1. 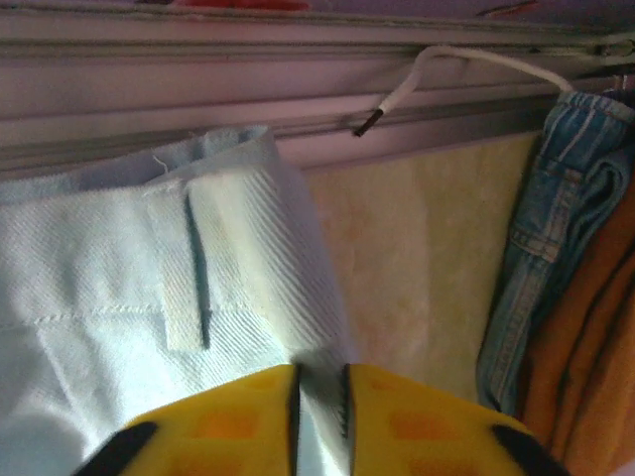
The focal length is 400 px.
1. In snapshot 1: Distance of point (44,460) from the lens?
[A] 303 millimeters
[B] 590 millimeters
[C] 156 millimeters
[C] 156 millimeters
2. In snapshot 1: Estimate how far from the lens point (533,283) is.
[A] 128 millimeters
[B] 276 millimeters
[B] 276 millimeters
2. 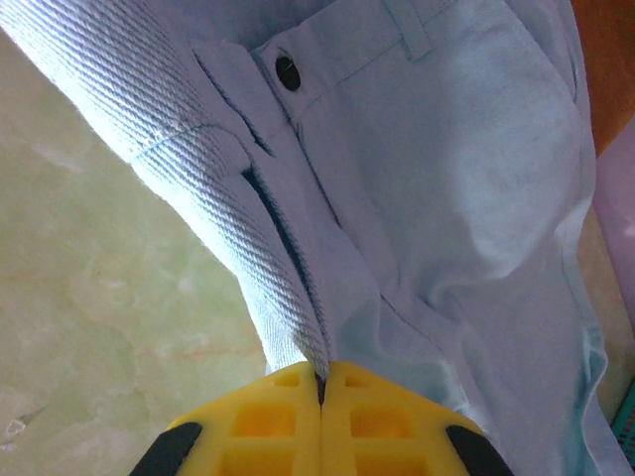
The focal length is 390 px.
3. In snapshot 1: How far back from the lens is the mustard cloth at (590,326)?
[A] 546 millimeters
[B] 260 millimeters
[B] 260 millimeters
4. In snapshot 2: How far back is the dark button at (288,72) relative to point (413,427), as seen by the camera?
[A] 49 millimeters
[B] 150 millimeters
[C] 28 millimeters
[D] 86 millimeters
[B] 150 millimeters
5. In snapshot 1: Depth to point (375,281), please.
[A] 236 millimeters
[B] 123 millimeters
[A] 236 millimeters
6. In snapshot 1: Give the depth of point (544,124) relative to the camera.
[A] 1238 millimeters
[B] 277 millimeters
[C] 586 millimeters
[B] 277 millimeters
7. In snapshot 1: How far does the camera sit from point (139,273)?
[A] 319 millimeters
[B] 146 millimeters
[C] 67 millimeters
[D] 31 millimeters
[B] 146 millimeters
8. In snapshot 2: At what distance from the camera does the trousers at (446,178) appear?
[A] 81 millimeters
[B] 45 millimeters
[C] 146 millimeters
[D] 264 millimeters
[D] 264 millimeters
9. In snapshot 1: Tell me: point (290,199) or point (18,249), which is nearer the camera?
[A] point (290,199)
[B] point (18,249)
[A] point (290,199)
